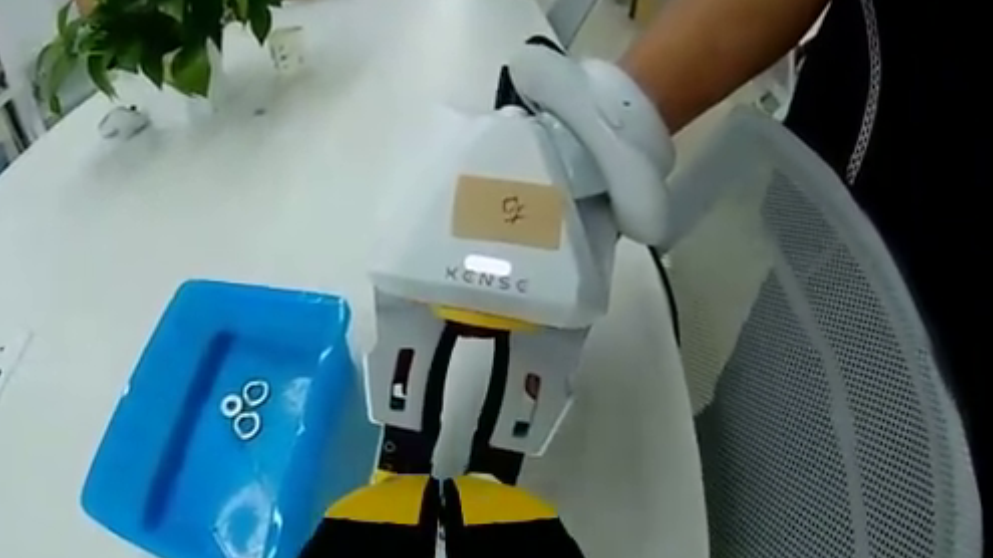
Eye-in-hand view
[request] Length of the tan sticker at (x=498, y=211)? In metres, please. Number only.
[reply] 0.027
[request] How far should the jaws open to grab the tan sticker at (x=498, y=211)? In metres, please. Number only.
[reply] 0.015
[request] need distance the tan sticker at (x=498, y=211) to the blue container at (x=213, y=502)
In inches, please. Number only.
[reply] 8.9
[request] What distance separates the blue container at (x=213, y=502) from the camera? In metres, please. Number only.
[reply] 0.197
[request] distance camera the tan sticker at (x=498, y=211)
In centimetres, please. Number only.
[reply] 9.9
